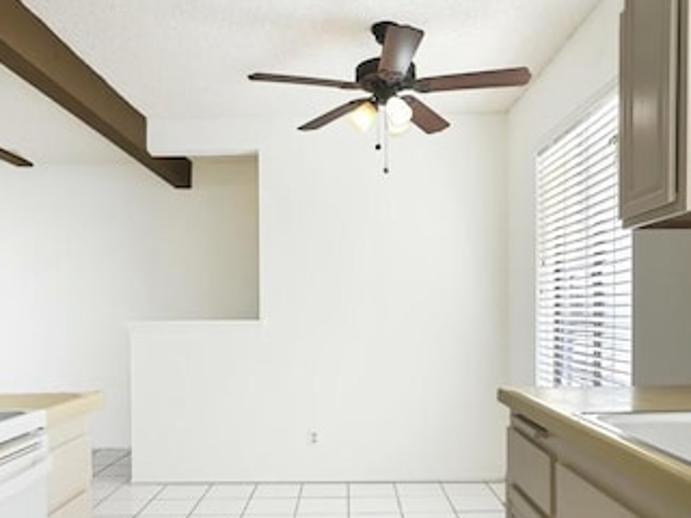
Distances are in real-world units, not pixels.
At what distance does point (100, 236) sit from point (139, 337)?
1.42 metres

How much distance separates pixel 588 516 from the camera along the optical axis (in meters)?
1.08

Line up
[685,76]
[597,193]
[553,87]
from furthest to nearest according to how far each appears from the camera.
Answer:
[553,87] → [597,193] → [685,76]

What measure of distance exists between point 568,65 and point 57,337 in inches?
173

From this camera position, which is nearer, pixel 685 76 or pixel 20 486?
pixel 20 486

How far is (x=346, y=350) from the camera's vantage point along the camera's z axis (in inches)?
156

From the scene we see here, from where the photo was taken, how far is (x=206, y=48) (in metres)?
3.10

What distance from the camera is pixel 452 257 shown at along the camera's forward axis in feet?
13.1

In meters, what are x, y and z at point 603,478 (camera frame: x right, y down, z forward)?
(0.48, 0.41, 1.04)

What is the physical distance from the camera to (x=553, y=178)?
3.26m

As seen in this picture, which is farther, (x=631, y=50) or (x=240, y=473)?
(x=240, y=473)

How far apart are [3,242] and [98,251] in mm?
814

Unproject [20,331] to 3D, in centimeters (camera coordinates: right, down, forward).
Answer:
(-281, 65, 490)

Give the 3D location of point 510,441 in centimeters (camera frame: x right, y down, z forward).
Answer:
(47, 53, 160)

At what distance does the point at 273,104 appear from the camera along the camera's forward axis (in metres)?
3.89

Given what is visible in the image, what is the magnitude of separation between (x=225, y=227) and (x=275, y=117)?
1283mm

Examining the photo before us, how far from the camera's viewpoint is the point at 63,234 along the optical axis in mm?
4991

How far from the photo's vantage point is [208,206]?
502 centimetres

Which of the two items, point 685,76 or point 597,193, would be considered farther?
point 597,193

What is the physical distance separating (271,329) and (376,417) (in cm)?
96

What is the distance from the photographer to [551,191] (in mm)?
3293

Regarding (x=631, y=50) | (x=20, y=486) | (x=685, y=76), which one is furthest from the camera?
(x=631, y=50)

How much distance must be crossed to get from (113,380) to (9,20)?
319 centimetres
